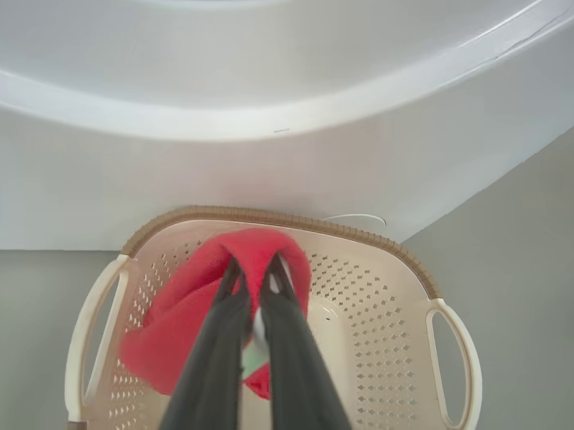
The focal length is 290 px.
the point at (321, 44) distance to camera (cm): 17.6
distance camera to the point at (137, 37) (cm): 15.4
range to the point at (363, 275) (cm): 30.1
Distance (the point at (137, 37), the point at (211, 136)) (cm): 7.2
